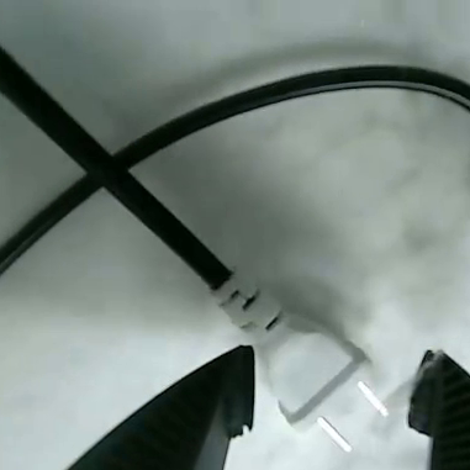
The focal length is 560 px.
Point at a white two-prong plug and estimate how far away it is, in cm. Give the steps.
Position in the image: (317, 370)
Edges: (276, 396), (318, 325)
Size in the image = √((318 - 276)² + (396 - 325)²) = 82 px
Actual size ≈ 2.1 cm
Depth = focal length · actual size / size in the image = 560 · 2.1 / 82 = 14.3 cm
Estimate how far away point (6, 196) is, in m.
0.116
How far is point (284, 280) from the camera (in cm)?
13.6
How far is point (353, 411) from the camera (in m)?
0.152
